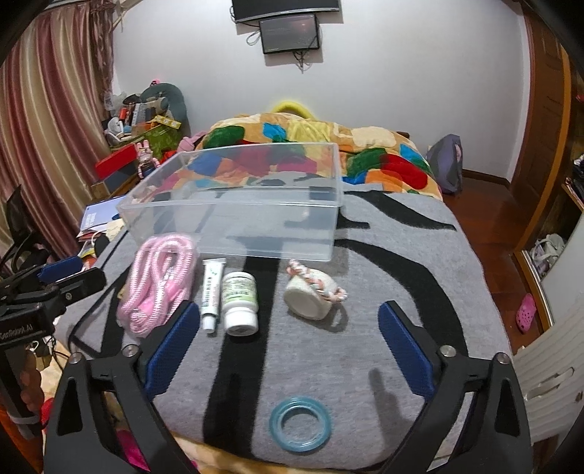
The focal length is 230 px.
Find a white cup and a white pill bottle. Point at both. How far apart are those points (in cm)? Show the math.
White cup: pixel (309, 297), depth ≈ 16.0 cm
White pill bottle: pixel (238, 303), depth ≈ 16.7 cm
Offset across the image ≈ 5.4 cm
Depth offset = 16.7 - 16.0 = 0.7 cm
Distance = √(offset across the image² + depth offset²) = √(5.4² + 0.7²) = 5.4 cm
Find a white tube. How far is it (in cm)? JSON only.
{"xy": [211, 293], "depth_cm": 19.2}
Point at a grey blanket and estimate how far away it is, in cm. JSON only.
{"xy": [327, 358], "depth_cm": 15.2}
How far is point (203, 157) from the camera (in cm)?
32.4
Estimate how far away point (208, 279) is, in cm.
20.6
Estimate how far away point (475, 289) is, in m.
0.171
